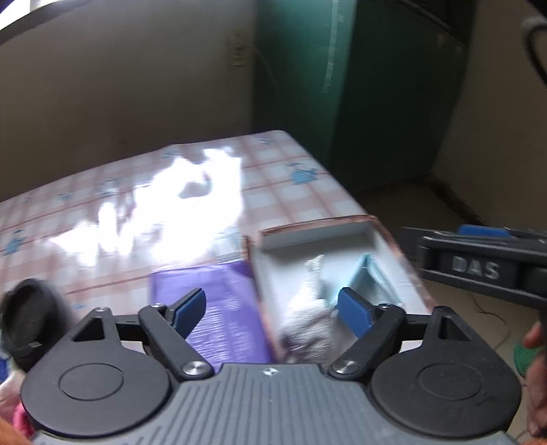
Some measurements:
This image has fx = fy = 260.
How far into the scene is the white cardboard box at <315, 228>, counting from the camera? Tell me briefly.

13.0 in from the camera.

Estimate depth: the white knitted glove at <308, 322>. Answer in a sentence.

That's 8.4 in.

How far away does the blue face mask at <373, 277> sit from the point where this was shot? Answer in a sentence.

Its depth is about 11.5 in.

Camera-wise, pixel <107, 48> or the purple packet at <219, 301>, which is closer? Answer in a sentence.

The purple packet at <219, 301> is closest.

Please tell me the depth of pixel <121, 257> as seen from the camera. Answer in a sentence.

I'd say 12.1 in.

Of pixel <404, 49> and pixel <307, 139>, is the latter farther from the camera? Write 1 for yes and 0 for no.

1

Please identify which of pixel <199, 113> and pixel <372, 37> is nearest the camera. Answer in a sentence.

I'd say pixel <372, 37>.

